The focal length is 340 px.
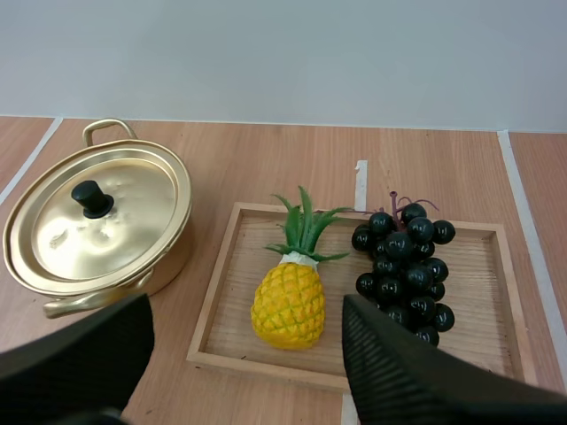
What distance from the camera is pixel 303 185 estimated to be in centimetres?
39.4

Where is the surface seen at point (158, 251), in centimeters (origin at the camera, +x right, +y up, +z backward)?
(-10.5, -2.9, -27.8)

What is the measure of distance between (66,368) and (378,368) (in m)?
0.07

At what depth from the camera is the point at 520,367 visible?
0.25m

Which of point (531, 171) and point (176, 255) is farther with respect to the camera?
point (531, 171)

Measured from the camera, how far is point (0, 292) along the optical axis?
0.36 metres

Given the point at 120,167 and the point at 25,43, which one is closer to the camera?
the point at 120,167

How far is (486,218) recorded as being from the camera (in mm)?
344

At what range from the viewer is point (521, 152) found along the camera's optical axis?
38.6 cm

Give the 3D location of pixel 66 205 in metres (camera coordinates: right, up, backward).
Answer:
(-0.204, 0.009, -0.315)

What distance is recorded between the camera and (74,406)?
0.07 meters

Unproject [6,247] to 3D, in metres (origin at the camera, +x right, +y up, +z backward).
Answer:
(-0.244, -0.027, -0.295)

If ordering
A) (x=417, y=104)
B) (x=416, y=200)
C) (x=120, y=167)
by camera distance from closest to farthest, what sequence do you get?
(x=120, y=167), (x=416, y=200), (x=417, y=104)

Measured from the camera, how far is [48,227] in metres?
0.31

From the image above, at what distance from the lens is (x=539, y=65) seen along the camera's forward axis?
0.33 m

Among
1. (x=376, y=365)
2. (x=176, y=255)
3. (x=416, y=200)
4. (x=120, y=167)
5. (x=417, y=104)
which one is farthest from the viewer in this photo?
(x=417, y=104)

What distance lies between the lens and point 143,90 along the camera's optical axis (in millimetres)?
445

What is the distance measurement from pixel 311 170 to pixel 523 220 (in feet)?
0.74

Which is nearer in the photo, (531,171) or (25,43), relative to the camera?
(531,171)

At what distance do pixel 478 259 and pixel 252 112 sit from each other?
1.025ft

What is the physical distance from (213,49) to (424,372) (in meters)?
0.39

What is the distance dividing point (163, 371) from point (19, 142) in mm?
417

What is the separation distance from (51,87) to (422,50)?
47.4 centimetres
